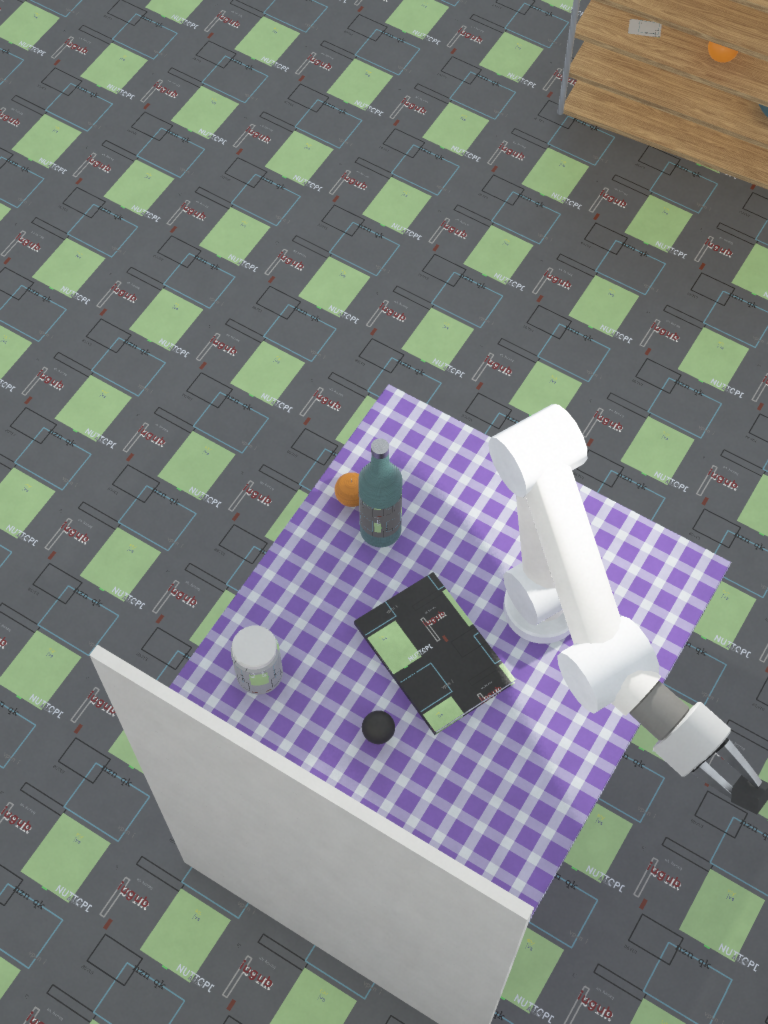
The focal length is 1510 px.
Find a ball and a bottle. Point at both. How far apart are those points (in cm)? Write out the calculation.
Ball: pixel (378, 727), depth ~ 252.9 cm
Bottle: pixel (380, 498), depth ~ 258.0 cm
Offset in the image plane ~ 38.4 cm
Depth offset = 258.0 - 252.9 = 5.1 cm
Total distance = sqrt(offset in the image plane**2 + depth offset**2) = sqrt(38.4**2 + 5.1**2) = 38.7 cm
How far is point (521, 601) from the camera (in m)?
2.580
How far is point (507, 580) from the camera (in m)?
2.593
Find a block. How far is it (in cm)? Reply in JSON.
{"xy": [749, 795], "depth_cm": 221.2}
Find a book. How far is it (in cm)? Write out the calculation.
Position in the image: (434, 653)
Opposite edges: (394, 596), (475, 708)
Apparent size = sqrt((475 - 394)**2 + (708 - 596)**2) = 138 px
Real size ~ 24.9 cm
Depth = focal length * real size / apparent size = 1510 * 24.9 / 138 = 272.5 cm
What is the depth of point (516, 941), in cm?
220.9
